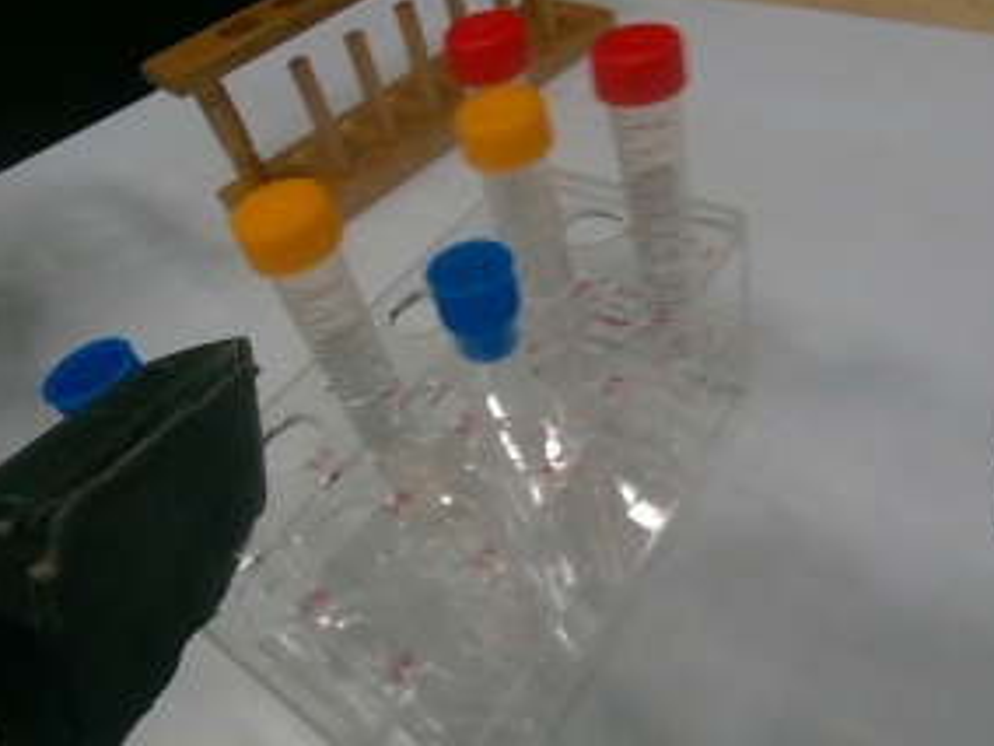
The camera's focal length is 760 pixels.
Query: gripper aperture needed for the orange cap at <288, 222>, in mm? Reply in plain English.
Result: The orange cap at <288, 222> has a width of 19 millimeters.
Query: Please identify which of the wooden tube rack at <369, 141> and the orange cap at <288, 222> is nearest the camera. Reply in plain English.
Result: The nearer to the camera, of the wooden tube rack at <369, 141> and the orange cap at <288, 222>, is the orange cap.
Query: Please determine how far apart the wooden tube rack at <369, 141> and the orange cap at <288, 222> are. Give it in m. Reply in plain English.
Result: The wooden tube rack at <369, 141> and the orange cap at <288, 222> are 0.250 meters apart.
